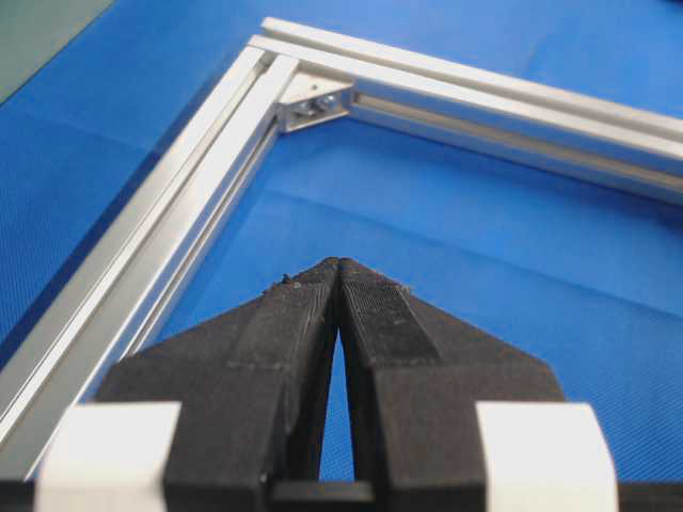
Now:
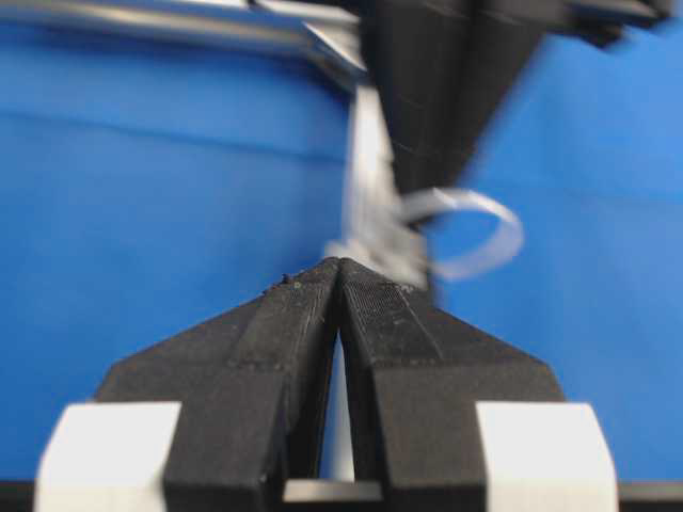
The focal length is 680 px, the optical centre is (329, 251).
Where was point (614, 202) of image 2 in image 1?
out of view
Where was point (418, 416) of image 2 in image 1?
on the gripper
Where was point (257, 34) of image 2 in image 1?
[661, 184]
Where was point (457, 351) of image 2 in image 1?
on the gripper
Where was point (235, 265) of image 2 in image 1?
[654, 457]
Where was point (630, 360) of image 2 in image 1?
out of view
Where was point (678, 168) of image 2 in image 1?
out of view
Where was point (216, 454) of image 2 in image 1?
on the gripper
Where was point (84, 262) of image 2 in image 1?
hidden
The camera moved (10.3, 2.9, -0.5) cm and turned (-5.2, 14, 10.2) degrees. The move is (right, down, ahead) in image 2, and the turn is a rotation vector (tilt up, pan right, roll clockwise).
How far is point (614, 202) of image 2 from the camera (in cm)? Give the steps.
In image 1: out of view, so can't triangulate
Depth by eye ~ 33.5 cm
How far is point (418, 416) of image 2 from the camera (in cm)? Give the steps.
In image 1: it moves with the camera, so can't triangulate
Depth by eye ~ 6.8 cm
